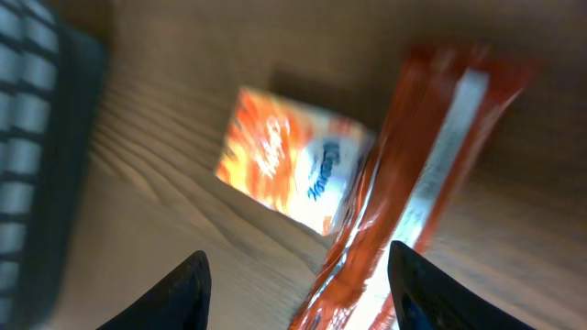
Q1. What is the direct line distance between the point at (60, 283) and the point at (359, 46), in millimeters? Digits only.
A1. 376

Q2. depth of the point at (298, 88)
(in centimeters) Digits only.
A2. 18.3

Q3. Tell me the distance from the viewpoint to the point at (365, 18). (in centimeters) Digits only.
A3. 16.5

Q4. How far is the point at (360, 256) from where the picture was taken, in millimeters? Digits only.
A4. 142

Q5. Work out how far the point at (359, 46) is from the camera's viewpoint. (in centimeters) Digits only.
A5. 16.5

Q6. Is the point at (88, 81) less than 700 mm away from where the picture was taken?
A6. yes

